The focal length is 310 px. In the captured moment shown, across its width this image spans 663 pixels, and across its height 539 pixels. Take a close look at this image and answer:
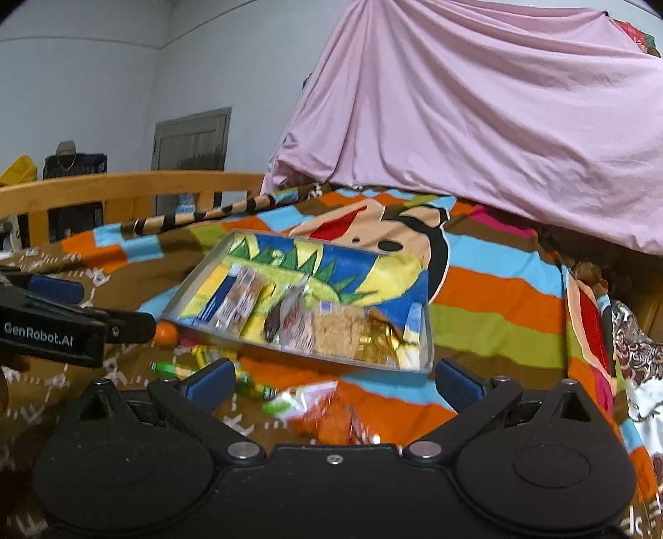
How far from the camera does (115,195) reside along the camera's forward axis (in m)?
0.516

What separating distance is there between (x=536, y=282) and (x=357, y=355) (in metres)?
0.347

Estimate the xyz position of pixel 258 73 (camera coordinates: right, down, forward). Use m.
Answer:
(-0.381, -1.059, 1.246)

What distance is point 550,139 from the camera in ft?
1.551

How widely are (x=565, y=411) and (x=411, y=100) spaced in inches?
36.47

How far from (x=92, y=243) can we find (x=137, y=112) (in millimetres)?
2125

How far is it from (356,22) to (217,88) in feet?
3.131

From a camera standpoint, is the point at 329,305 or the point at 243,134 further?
the point at 243,134

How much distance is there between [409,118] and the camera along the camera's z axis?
2.546ft

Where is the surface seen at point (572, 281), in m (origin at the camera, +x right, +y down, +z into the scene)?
(0.427, -0.008, 0.439)

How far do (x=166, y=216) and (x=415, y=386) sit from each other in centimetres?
55.6

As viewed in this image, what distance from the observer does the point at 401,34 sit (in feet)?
2.450

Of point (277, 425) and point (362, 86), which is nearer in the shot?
point (277, 425)

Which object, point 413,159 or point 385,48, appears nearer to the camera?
point 413,159

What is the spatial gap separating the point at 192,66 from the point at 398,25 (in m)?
1.490

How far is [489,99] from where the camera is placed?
574 millimetres

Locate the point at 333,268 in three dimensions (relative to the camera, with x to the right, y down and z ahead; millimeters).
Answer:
(-3, -29, 528)

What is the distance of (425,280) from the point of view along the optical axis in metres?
0.468

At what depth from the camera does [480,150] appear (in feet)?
2.045

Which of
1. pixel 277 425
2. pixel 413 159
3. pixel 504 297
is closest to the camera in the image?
pixel 277 425

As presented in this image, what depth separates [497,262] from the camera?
49.8 centimetres

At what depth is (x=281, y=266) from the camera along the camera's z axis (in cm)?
52.4

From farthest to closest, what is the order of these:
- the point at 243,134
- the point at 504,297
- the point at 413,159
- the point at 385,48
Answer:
the point at 243,134
the point at 385,48
the point at 413,159
the point at 504,297
